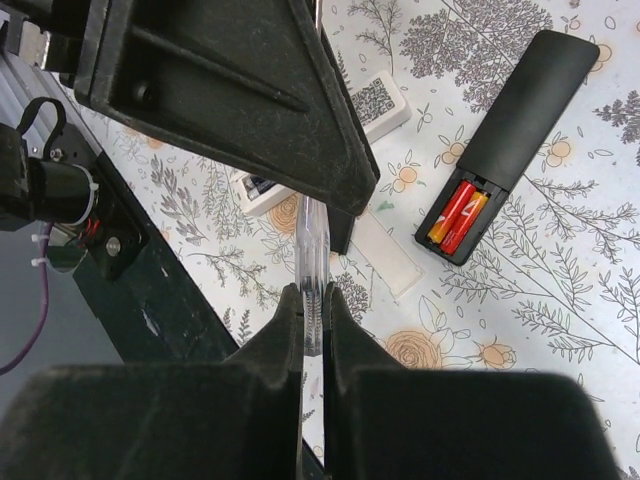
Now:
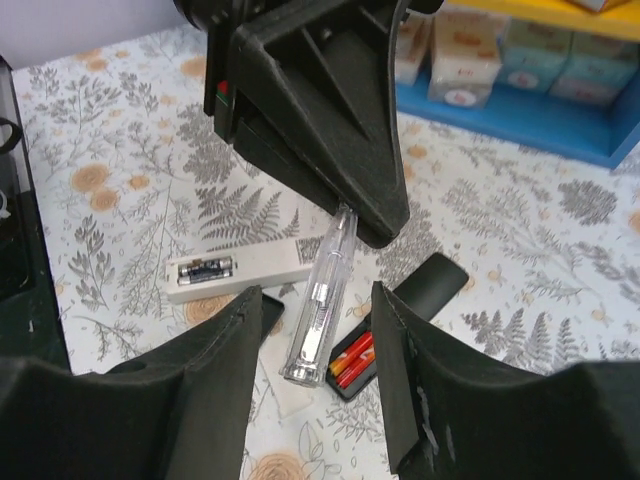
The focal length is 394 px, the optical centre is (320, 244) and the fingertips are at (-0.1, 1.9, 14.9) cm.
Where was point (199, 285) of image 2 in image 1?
[268, 194]
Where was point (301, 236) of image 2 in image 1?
[353, 90]
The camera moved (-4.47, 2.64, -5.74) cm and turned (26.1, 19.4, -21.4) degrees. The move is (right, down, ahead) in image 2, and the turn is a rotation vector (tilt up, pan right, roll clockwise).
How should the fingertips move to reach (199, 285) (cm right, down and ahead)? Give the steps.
Match in image 1: (268, 194)
Lens distortion: small
Corrected for the turn = (268, 194) rotated by (-26.1, -19.4, 21.4) degrees = (106, 334)
Parallax in x = 106 - 199 = -93 px
Pixels from centre = 106 - 320 = -214 px
Depth = (focal length * move right - pixels from centre * move ahead) / parallax = (394 * (-4.47) - (-214) * (-5.74)) / (-93) = (-1761.18 - 1228.36) / (-93) = -2989.54 / (-93) = 32.1 cm
Right of the camera = (x - centre x) * depth / focal length = (199 - 320) * 32.1 / 394 = -9.9 cm
Down from the camera = (y - centre y) * depth / focal length = (285 - 244) * 32.1 / 394 = 3.3 cm
From the fingertips = (right, down, depth) - fingertips = (-9.9, 3.3, 32.1) - (-0.1, 1.9, 14.9) = (-9.8, 1.4, 17.2) cm
Between the fingers? no
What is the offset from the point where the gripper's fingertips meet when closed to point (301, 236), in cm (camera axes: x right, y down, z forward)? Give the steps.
Match in image 1: (353, 90)
Lens distortion: small
Corrected for the turn = (353, 90) rotated by (-26.1, -19.4, 21.4) degrees = (239, 270)
Parallax in x = 239 - 301 = -62 px
Pixels from centre = 239 - 320 = -81 px
Depth = (focal length * move right - pixels from centre * move ahead) / parallax = (394 * (-4.47) - (-81) * (-5.74)) / (-62) = (-1761.18 - 464.94) / (-62) = -2226.12 / (-62) = 35.9 cm
Right of the camera = (x - centre x) * depth / focal length = (301 - 320) * 35.9 / 394 = -1.7 cm
Down from the camera = (y - centre y) * depth / focal length = (236 - 244) * 35.9 / 394 = -0.7 cm
From the fingertips = (right, down, depth) - fingertips = (-1.7, -0.7, 35.9) - (-0.1, 1.9, 14.9) = (-1.6, -2.6, 21.0) cm
Between the fingers? no
